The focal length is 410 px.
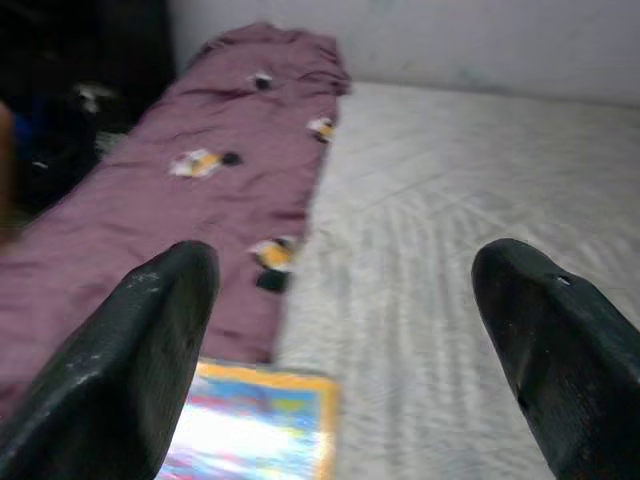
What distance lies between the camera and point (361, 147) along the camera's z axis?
3.031ft

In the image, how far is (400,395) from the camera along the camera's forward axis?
0.441 meters

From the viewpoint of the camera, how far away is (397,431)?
40.8cm

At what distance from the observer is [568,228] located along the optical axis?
0.718m

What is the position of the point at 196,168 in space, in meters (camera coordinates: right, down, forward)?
(-0.241, -0.137, 0.783)

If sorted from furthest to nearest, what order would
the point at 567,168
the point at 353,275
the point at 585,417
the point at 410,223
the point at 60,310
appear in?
the point at 567,168 → the point at 410,223 → the point at 353,275 → the point at 60,310 → the point at 585,417

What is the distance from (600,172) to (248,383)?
0.897 meters

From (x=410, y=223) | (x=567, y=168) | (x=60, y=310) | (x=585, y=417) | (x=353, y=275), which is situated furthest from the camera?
(x=567, y=168)

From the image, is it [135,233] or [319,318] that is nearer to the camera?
[319,318]

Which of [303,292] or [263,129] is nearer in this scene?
[303,292]

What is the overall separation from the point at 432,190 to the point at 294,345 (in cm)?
45.2

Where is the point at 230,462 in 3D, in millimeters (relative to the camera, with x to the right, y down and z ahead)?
(-82, 198, 363)

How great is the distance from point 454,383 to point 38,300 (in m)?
0.501

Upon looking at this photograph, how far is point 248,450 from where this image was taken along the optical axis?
0.371 metres

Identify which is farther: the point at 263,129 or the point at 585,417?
the point at 263,129

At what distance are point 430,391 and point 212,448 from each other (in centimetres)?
23.2

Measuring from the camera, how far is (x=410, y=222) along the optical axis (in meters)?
0.700

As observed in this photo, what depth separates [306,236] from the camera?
2.146 ft

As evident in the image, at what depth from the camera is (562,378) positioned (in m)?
0.068

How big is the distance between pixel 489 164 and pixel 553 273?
0.901 m

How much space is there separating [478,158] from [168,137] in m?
0.682

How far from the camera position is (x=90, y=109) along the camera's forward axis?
3.577 feet

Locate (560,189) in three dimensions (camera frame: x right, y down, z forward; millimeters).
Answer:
(487, -103, 832)
